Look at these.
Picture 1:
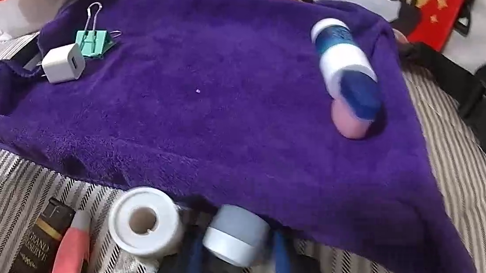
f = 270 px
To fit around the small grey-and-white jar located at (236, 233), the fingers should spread 2.5 centimeters.
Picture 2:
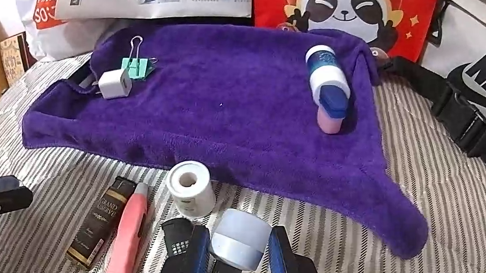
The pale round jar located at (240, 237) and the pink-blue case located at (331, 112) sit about 14.2 centimeters from each other.
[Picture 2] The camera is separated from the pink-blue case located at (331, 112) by 20.7 centimeters.
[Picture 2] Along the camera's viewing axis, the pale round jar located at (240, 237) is 10.9 centimeters out.
